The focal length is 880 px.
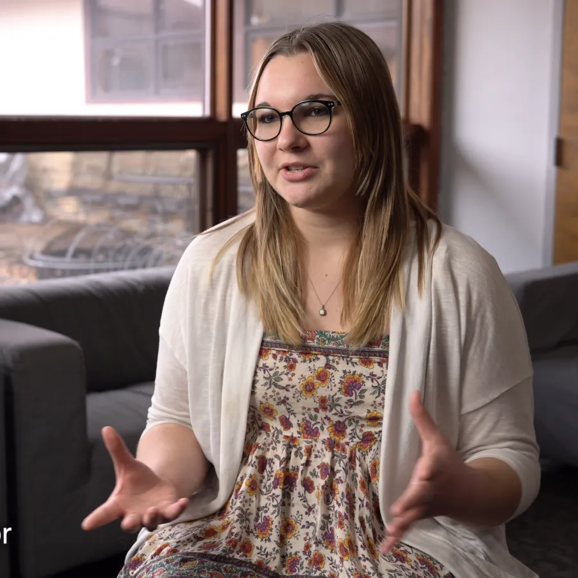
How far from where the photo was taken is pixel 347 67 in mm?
1265

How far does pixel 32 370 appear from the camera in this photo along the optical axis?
7.10ft

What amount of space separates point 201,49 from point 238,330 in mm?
2706

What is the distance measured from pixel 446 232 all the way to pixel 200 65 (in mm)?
2681

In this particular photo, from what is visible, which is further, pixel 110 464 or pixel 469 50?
pixel 469 50

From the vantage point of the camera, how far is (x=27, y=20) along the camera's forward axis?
10.5ft

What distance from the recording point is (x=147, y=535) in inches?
51.3

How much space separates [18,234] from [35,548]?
1371 millimetres

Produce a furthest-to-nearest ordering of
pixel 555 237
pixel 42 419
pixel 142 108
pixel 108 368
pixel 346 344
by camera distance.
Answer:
pixel 555 237 > pixel 142 108 > pixel 108 368 > pixel 42 419 > pixel 346 344

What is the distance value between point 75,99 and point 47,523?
5.77 ft

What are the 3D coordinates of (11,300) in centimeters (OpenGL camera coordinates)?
(-86, -4, -274)

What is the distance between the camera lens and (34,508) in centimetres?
220

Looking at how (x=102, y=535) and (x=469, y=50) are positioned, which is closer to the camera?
(x=102, y=535)

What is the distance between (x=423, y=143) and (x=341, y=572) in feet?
12.0

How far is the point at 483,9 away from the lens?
443 centimetres

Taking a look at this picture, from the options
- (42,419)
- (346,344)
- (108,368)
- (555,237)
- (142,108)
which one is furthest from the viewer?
(555,237)

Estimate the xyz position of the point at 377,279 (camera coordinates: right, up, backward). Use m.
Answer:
(0.13, 0.01, -1.31)

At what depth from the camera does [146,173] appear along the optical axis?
362 centimetres

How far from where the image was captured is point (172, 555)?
1.21 m

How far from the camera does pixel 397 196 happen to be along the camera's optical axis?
1.36 metres

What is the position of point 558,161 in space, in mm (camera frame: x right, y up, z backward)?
(1291, 611, -4211)

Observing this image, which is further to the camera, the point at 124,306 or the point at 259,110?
the point at 124,306

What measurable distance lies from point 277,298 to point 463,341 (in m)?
0.28
